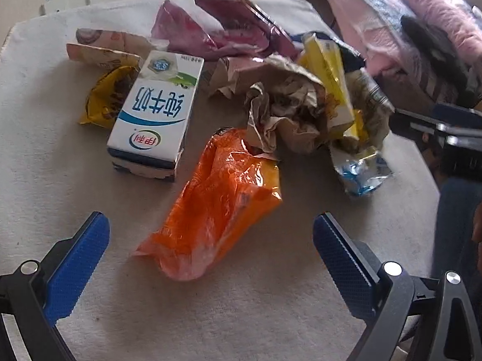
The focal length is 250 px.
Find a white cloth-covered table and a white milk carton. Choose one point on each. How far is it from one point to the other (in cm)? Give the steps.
White cloth-covered table: pixel (18, 181), depth ≈ 16.7 cm
White milk carton: pixel (156, 116), depth ≈ 18.1 cm
Difference in the image plane ≈ 13.4 cm
Depth difference = 18.1 - 16.7 = 1.4 cm
Distance = √(difference in the image plane² + depth difference²) = √(13.4² + 1.4²) = 13.5 cm
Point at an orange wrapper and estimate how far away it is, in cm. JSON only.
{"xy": [220, 210], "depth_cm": 13.6}
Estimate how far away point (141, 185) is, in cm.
19.0
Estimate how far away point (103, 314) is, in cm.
13.4
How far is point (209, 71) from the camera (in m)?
0.244
